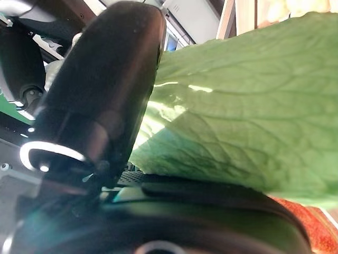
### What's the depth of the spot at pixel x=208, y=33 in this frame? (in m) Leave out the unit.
1.50

